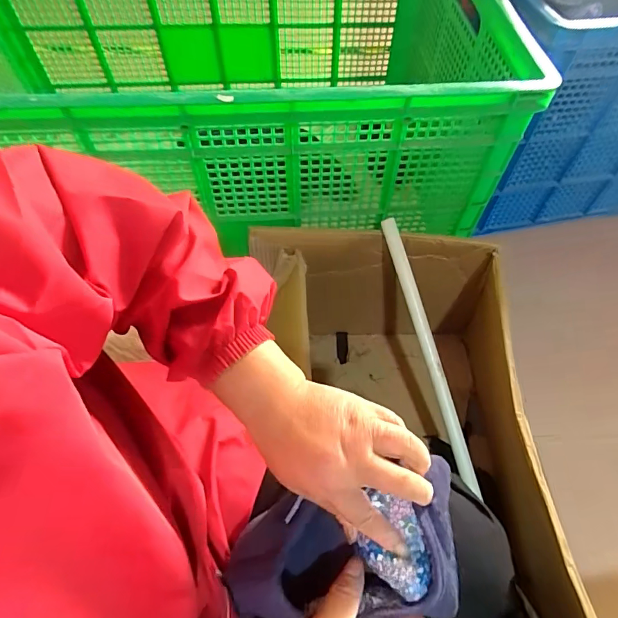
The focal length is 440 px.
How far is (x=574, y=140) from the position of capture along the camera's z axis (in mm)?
896

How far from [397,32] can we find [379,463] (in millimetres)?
1135

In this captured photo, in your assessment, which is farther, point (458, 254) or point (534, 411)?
point (534, 411)

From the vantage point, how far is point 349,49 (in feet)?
3.87

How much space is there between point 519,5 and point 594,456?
84.2 cm

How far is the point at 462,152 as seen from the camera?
2.204 ft

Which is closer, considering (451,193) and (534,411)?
(451,193)

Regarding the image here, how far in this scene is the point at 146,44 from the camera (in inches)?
42.75

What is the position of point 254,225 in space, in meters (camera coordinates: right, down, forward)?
(-0.089, -0.146, 0.755)

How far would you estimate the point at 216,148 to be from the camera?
24.41 inches

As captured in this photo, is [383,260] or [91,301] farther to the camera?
[383,260]

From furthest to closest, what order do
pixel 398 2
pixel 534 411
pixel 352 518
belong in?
pixel 398 2, pixel 534 411, pixel 352 518

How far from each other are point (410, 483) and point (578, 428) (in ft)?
2.45

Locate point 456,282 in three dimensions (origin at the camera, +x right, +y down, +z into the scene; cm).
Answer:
(28.0, -5.1, 81.0)

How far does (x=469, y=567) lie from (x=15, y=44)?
1.41 m

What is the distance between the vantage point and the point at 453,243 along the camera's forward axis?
746mm

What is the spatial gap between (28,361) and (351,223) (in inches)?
24.43

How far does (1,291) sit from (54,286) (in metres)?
0.03

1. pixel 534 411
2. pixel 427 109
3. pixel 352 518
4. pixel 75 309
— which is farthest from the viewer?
pixel 534 411

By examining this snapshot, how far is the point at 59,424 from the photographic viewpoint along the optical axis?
226 millimetres

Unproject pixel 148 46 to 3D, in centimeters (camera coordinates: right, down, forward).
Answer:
(-39.1, -65.3, 108.9)

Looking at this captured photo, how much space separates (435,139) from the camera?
25.54 inches

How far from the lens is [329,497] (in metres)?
0.32
